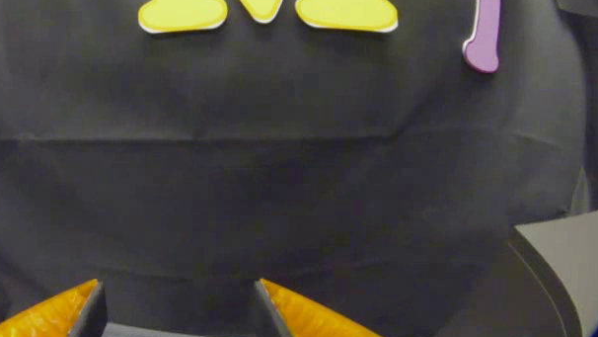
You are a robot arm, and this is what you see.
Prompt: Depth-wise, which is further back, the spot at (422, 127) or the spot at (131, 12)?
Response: the spot at (422, 127)

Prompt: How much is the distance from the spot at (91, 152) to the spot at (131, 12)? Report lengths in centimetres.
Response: 25.3 centimetres

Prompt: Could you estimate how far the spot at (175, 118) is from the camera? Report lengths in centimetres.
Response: 41.6 centimetres

